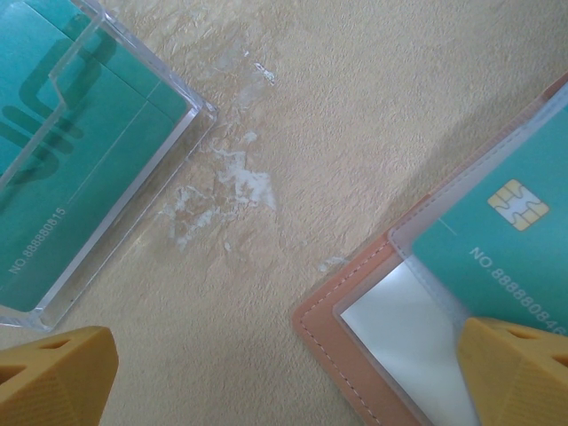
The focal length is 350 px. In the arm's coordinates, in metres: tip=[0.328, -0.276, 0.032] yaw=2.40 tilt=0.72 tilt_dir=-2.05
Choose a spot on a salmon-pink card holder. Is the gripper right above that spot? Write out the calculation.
Salmon-pink card holder: at (348, 335)
Where the gripper would land: (294, 331)
Gap right in the image ≈ 0.016 m
Gap up in the image ≈ -0.001 m
Image right, in the arm's axes = (cos(yaw), sin(yaw)) = (cos(2.40), sin(2.40)) = (-0.737, 0.675)
Image up, in the arm's axes = (-sin(yaw), cos(yaw)) = (-0.675, -0.737)
Move = gap right × image right + gap up × image up = 0.016 × (-0.737, 0.675) + (-0.001) × (-0.675, -0.737) = (-0.011, 0.012) m
New position = tip + move = (0.328, -0.276) + (-0.011, 0.012) = (0.317, -0.264) m
Distance to move = √((-0.011)² + 0.012²) = 0.016 m
Lined up (within 0.02 m)? 0.016 < 0.02, so yes
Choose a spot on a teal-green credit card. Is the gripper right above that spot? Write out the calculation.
Teal-green credit card: at (510, 244)
Where the gripper would land: (294, 331)
Gap right in the image ≈ 0.059 m
Gap up in the image ≈ 0.023 m
Image right, in the arm's axes = (cos(yaw), sin(yaw)) = (cos(2.40), sin(2.40)) = (-0.737, 0.675)
Image up, in the arm's axes = (-sin(yaw), cos(yaw)) = (-0.675, -0.737)
Move = gap right × image right + gap up × image up = 0.059 × (-0.737, 0.675) + 0.023 × (-0.675, -0.737) = (-0.059, 0.023) m
New position = tip + move = (0.328, -0.276) + (-0.059, 0.023) = (0.269, -0.253) m
Distance to move = √((-0.059)² + 0.023²) = 0.063 m
Lined up (within 0.02 m)? 0.063 ≥ 0.02, so no
